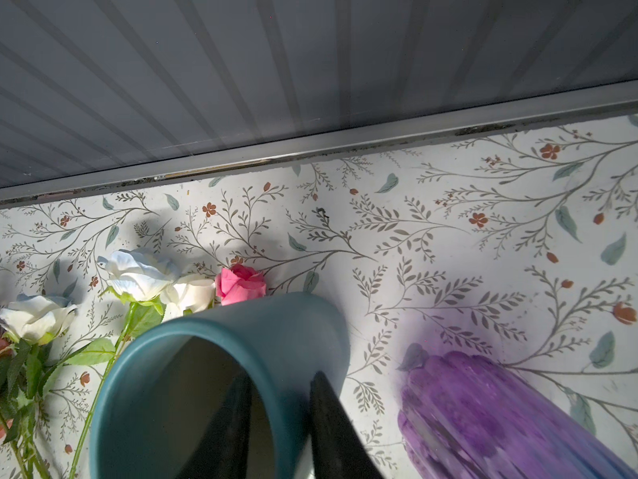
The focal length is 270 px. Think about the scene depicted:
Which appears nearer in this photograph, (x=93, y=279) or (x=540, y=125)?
(x=540, y=125)

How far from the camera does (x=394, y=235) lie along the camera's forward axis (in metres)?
0.299

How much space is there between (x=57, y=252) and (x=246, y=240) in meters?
0.293

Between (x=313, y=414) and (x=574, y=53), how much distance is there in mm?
368

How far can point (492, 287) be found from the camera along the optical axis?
11.06 inches

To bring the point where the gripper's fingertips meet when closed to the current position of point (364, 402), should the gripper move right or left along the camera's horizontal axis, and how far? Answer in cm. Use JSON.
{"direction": "right", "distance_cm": 5.7}

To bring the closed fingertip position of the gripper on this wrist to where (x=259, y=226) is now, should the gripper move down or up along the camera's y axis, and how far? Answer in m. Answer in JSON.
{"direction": "up", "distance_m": 0.064}

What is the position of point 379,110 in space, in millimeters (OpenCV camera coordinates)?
(68, -142, 325)

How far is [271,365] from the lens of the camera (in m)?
0.083

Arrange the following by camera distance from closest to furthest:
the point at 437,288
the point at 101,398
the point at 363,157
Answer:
the point at 101,398 < the point at 437,288 < the point at 363,157

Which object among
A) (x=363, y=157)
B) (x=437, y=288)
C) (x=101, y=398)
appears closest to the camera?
(x=101, y=398)

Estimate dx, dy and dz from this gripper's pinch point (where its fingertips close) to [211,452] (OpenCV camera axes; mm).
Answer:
(-10, -3, -35)

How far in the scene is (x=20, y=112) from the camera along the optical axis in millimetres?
254

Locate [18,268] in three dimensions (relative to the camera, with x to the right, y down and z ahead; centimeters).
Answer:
(-45.1, 4.1, 34.3)

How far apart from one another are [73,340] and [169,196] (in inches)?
8.55

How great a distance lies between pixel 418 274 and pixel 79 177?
19.77 inches

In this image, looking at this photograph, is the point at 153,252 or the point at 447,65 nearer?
the point at 447,65

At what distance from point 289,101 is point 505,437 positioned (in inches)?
11.81

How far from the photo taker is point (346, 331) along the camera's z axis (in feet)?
0.918

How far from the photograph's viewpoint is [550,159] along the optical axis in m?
0.297

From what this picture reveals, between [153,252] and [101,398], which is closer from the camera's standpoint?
[101,398]

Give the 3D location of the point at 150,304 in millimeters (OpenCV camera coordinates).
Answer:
(-196, 70, 288)

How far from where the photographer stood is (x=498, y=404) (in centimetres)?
16.8

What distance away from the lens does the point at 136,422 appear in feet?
0.306

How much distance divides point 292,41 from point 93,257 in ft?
1.178

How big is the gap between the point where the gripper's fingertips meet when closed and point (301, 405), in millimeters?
11

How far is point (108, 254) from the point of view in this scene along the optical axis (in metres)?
0.331
